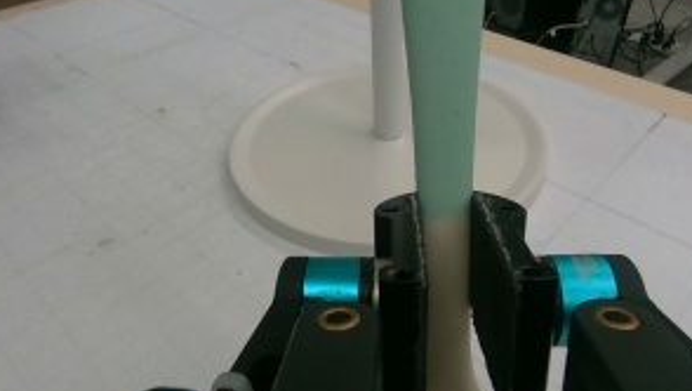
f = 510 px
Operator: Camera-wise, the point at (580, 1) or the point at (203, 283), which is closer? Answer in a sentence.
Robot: Comparing the point at (580, 1) and the point at (203, 283), the smaller distance from the camera belongs to the point at (203, 283).
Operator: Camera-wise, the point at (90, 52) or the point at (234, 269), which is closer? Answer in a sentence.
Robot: Comparing the point at (90, 52) and the point at (234, 269), the smaller distance from the camera belongs to the point at (234, 269).
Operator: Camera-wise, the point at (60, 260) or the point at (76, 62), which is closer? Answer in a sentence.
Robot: Comparing the point at (60, 260) and the point at (76, 62), the smaller distance from the camera belongs to the point at (60, 260).
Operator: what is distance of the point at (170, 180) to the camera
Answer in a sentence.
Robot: The distance between the lens and the point at (170, 180) is 0.342m.
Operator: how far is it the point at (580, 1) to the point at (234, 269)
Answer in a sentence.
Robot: The segment joining the point at (580, 1) and the point at (234, 269) has a length of 1.885m.
